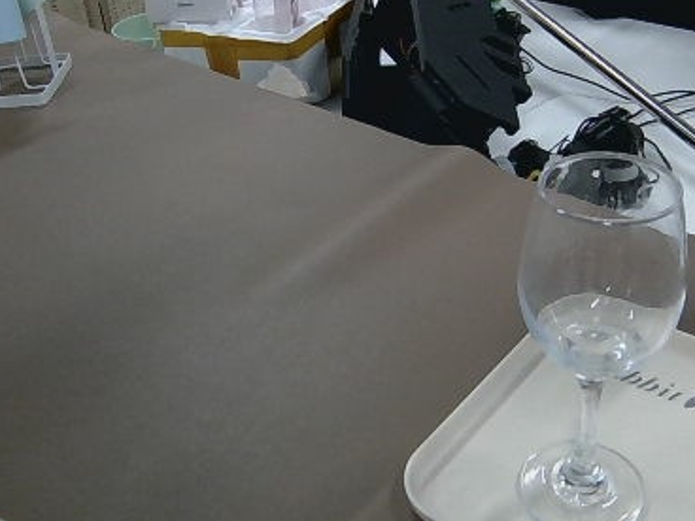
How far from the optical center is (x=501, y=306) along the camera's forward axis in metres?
0.634

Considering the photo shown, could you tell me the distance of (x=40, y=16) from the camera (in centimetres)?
102.6

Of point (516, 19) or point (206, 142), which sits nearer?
point (206, 142)

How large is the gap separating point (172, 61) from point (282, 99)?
0.203 metres

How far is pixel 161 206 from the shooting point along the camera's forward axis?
798 mm

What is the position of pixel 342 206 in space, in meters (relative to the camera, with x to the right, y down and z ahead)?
(-0.004, -0.048, 0.770)

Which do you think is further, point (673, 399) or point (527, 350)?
point (527, 350)

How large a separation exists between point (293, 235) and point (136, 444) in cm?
24.5

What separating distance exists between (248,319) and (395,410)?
147 mm

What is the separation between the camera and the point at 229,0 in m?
1.163

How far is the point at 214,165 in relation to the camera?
85.6cm

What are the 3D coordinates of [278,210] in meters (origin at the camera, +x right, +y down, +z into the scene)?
(-0.061, -0.044, 0.774)

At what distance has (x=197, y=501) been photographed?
513 millimetres

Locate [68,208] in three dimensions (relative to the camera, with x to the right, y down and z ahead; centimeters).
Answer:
(-25.5, -4.8, 80.9)

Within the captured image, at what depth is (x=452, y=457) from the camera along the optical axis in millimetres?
518

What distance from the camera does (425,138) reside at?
0.911 meters

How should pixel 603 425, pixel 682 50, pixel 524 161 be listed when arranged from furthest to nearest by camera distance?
pixel 682 50 > pixel 524 161 > pixel 603 425

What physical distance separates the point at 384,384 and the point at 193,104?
20.34 inches

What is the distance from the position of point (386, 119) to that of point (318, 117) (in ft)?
0.251

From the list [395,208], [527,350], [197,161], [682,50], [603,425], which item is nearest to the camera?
[603,425]

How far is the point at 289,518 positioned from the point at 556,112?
0.774 m

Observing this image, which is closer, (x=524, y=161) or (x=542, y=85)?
(x=524, y=161)

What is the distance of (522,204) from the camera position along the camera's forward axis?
29.36 inches
